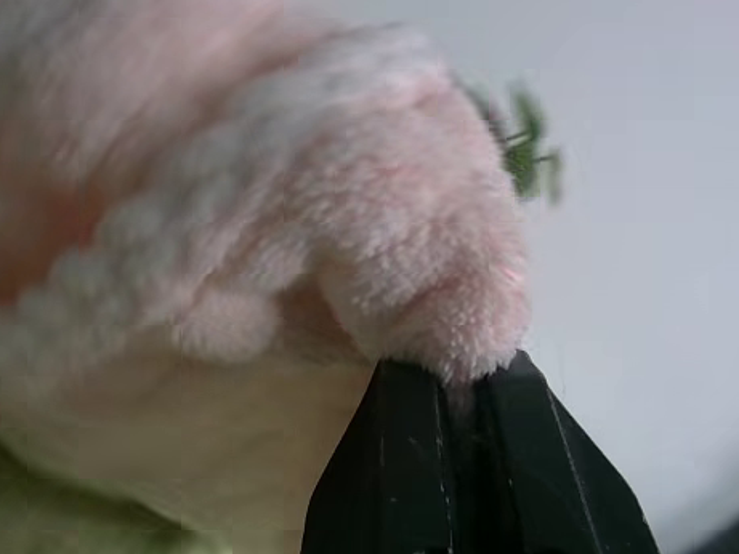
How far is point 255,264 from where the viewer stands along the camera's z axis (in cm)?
7.6

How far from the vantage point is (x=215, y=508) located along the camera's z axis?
0.387 feet

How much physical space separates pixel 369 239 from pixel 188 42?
3.5cm

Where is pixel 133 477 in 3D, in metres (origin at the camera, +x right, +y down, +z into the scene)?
(-0.045, 0.039, 0.120)

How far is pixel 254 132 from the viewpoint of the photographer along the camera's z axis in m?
0.07

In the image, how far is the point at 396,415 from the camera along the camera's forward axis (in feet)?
0.23

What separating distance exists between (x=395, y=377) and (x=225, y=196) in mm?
29

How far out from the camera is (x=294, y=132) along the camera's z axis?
0.07 m

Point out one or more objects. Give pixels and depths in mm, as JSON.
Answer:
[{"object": "towel", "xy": [273, 234], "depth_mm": 75}]

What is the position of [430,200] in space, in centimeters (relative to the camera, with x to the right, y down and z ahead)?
(0.7, -0.9, 7.5)

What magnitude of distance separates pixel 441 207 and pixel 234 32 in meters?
0.04

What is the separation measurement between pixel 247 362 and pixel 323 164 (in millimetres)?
30

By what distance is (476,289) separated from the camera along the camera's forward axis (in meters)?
0.07

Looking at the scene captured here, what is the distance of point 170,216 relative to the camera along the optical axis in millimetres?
73

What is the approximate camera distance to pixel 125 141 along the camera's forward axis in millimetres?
79
